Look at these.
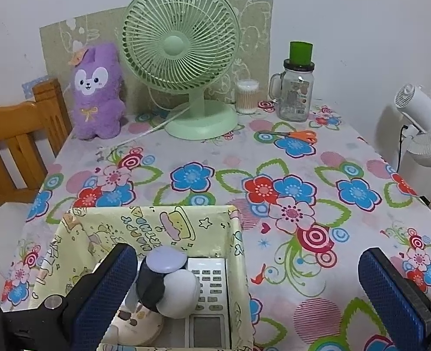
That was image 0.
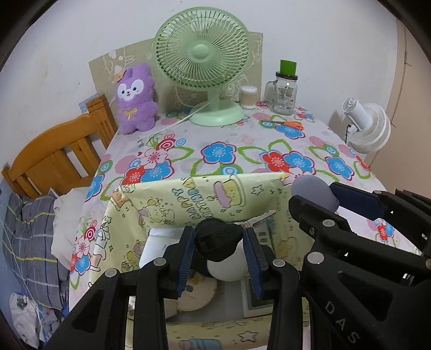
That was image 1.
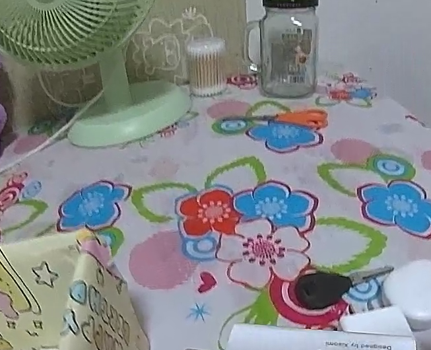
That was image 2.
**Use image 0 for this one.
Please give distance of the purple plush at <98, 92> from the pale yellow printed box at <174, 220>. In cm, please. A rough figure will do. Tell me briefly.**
Roughly 41 centimetres in a straight line.

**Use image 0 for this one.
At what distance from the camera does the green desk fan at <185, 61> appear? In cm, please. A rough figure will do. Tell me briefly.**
42 centimetres or so.

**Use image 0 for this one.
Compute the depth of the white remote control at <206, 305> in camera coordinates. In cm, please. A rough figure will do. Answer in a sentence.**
It's 25 centimetres away.

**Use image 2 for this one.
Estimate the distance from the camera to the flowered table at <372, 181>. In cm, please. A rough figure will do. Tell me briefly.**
Depth: 36 centimetres.

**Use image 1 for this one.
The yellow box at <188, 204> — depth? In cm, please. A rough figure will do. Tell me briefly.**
Around 19 centimetres.

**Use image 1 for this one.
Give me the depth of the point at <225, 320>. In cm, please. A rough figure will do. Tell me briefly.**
14 centimetres or so.

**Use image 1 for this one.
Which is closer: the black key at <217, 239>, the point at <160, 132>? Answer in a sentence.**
I'd say the black key at <217, 239>.

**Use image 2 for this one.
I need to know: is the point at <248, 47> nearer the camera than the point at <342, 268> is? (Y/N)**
N

